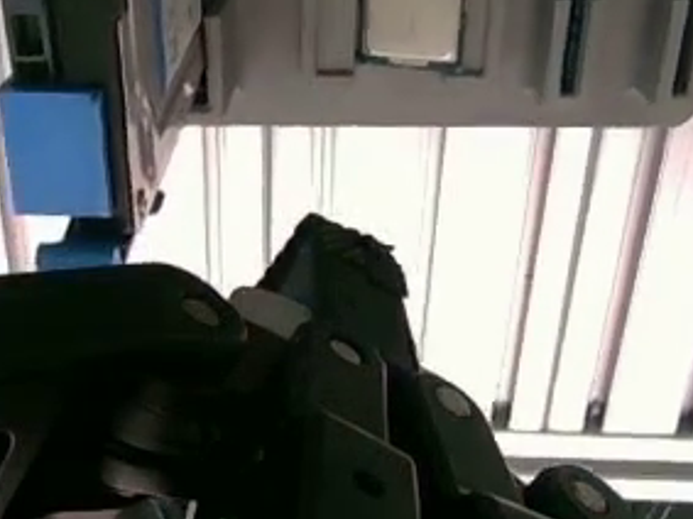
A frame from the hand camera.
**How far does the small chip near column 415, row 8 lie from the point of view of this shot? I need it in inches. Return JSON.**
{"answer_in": 12.7}

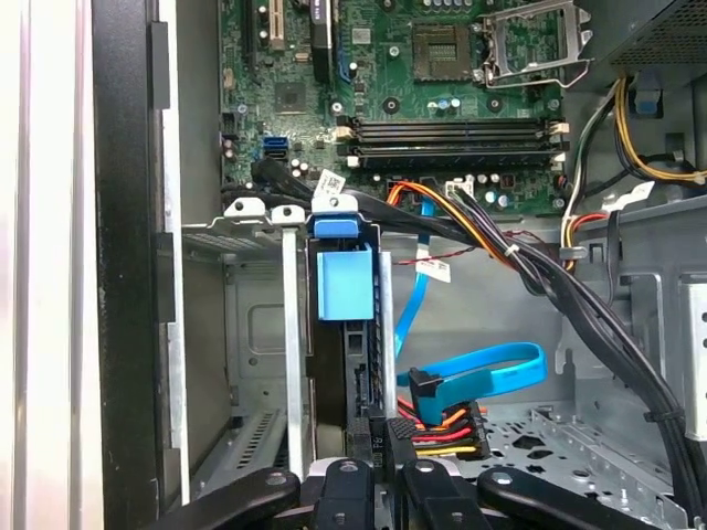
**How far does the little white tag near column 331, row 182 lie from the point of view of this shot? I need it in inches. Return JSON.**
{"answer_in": 9.3}

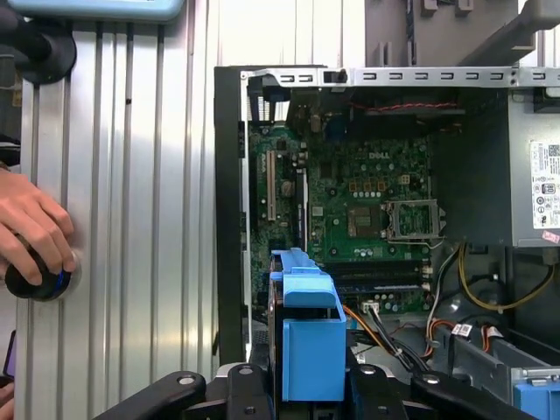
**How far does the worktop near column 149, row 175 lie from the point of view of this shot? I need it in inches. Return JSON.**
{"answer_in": 17.9}

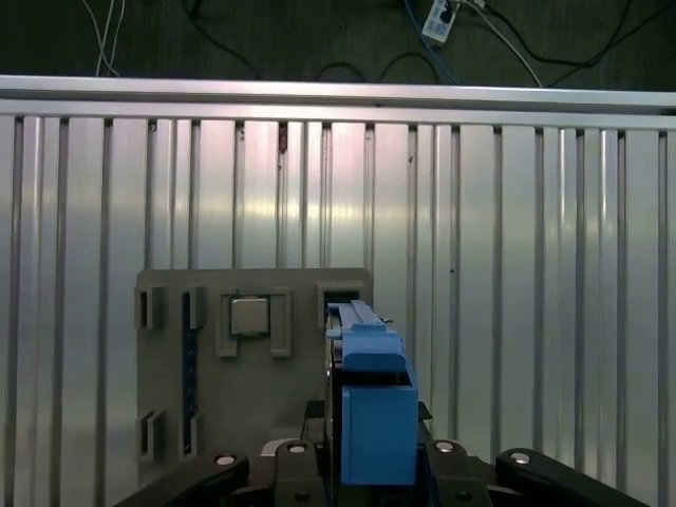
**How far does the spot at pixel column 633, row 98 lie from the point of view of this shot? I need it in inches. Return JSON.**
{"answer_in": 15.4}

